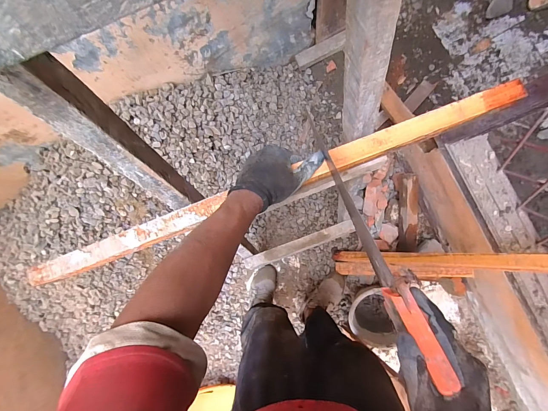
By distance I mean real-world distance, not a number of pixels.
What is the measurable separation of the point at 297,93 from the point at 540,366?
129.7 cm

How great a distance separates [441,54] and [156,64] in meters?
1.16

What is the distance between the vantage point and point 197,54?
0.93 meters

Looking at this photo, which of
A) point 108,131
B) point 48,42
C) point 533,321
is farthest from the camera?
point 533,321

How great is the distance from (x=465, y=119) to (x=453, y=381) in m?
0.39

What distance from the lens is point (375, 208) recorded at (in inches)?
47.67

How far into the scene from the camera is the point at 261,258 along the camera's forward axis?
1.00m

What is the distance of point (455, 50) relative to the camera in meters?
1.19

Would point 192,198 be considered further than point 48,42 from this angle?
Yes

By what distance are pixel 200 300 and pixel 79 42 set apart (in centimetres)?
74.8

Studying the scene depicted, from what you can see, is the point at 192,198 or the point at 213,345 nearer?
the point at 192,198

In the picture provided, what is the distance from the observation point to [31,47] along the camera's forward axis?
7.41 inches

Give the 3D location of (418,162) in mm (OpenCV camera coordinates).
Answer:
(556, -165, 1075)

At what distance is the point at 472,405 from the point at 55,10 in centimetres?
45.6

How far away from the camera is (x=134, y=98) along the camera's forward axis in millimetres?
936

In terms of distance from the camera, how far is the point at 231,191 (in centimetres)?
43.8

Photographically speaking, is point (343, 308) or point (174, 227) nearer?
point (174, 227)

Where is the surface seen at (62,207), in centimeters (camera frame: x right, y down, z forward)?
(-71.2, 0.8, 93.5)

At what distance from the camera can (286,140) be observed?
3.898 feet

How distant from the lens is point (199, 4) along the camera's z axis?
755mm

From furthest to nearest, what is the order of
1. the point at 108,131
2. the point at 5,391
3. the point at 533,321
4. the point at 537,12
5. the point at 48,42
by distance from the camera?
the point at 537,12 > the point at 5,391 > the point at 533,321 > the point at 108,131 > the point at 48,42

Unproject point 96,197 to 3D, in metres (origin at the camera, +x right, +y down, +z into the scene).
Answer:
(-0.602, -0.028, 0.944)

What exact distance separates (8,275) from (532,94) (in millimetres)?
1685
